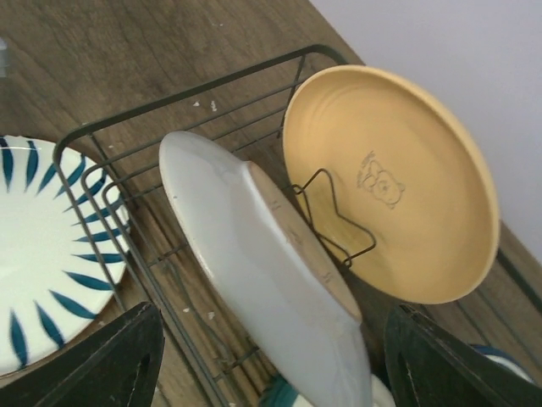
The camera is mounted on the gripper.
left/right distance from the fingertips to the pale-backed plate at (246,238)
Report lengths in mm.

left: 12

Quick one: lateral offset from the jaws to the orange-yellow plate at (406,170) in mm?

right: 97

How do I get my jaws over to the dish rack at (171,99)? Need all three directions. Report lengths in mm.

left: 76, up: 38, forward: 179

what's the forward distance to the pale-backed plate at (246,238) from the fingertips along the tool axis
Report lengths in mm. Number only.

52

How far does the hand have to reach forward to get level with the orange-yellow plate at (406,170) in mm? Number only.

158

